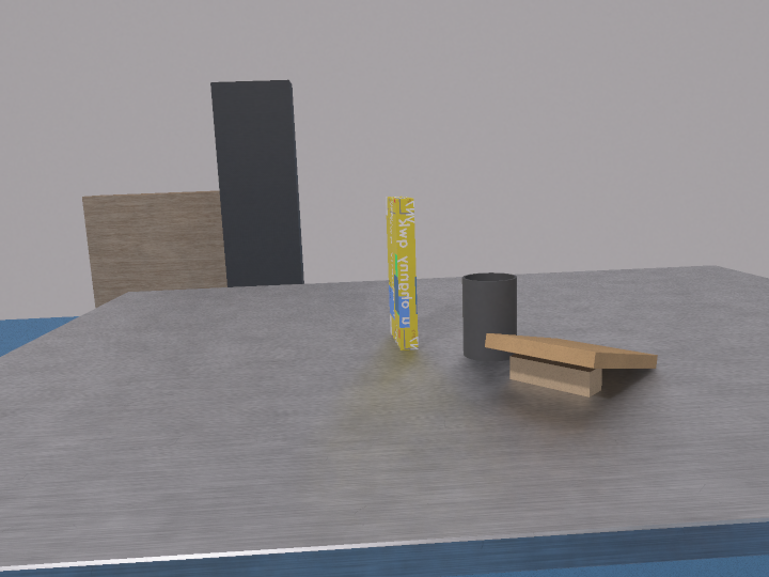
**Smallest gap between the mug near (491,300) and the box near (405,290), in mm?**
69

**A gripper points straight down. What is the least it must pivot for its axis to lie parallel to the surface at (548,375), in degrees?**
0

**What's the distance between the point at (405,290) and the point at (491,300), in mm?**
134

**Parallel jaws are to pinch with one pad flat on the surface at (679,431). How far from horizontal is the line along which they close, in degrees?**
90

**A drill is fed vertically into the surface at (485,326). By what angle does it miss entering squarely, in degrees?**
90

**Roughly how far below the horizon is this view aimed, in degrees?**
10

